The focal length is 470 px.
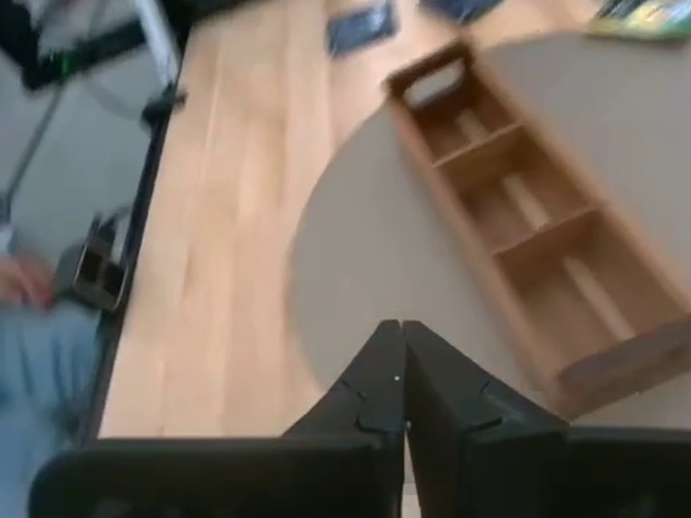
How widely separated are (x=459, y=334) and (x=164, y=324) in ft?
0.765

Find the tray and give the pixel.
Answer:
[534,229]

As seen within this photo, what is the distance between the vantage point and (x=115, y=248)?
0.432 m

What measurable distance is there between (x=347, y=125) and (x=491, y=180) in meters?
0.160

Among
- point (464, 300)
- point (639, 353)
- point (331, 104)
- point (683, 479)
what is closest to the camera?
point (683, 479)

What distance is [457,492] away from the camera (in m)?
0.065

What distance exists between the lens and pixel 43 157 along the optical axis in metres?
2.407

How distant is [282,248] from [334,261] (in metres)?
0.051

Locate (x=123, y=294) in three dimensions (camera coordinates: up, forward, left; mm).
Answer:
(-30, 401, 188)

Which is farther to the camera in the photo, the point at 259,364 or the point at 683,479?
the point at 259,364

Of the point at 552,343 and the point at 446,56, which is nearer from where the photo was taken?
the point at 552,343

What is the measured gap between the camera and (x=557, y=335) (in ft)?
0.832

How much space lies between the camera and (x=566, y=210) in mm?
282

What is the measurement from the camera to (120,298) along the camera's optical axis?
1.297 ft

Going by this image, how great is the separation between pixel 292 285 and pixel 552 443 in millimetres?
309

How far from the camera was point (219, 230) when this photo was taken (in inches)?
16.14

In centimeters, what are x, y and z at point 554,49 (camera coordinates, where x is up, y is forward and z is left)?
(17.2, 37.7, -17.2)

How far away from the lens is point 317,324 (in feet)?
1.056
